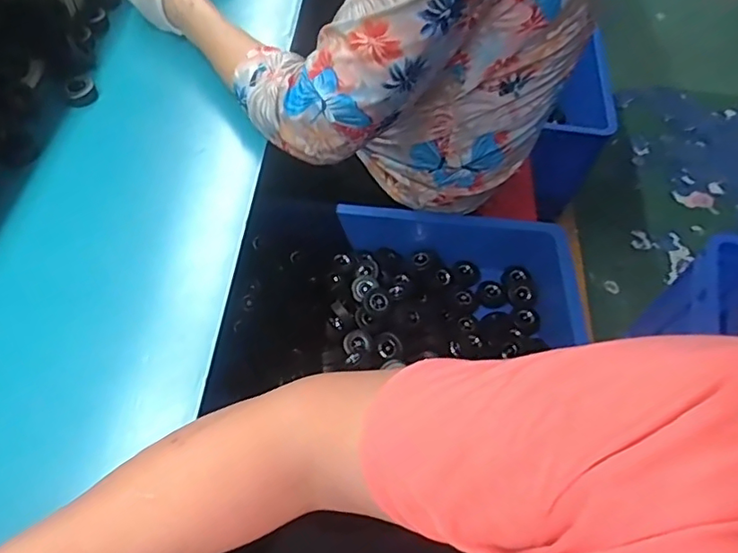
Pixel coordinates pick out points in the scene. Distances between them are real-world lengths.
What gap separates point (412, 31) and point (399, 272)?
37.7 centimetres

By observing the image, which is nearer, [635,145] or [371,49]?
[371,49]

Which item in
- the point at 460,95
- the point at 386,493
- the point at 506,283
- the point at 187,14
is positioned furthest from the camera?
the point at 506,283

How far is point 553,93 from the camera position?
733mm

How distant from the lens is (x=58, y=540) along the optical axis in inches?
11.65

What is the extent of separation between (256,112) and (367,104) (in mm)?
112

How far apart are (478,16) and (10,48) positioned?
479 millimetres

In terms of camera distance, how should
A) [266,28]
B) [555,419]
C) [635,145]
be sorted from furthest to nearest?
[635,145] > [266,28] > [555,419]

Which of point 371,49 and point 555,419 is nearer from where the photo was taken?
point 555,419

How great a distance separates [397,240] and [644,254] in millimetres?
1097

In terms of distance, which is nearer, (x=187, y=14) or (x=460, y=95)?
(x=187, y=14)

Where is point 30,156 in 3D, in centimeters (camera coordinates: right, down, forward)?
(-35.3, -12.6, 54.8)

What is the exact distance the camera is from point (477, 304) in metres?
0.817

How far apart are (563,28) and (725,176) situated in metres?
1.638

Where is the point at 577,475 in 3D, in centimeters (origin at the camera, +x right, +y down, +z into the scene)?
(7.8, 7.7, 23.4)

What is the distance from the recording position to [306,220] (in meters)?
0.781

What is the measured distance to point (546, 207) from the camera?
161.2 centimetres

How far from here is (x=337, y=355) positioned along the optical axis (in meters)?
0.680

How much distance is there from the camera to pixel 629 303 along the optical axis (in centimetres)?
154.1

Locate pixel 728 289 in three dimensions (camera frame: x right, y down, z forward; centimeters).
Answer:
(64.2, 2.5, 115.4)

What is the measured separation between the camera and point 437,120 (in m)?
0.719

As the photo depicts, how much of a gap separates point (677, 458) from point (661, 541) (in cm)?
2.8

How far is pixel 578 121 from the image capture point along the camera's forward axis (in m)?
1.690
